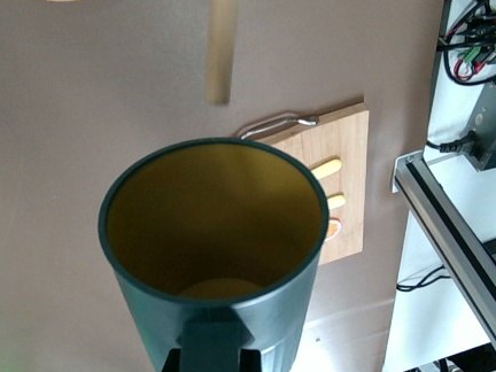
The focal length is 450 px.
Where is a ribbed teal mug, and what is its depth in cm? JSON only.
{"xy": [212, 224], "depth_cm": 19.3}
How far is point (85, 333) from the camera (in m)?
0.793
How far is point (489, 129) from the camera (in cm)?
58.4
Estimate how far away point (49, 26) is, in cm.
37.2
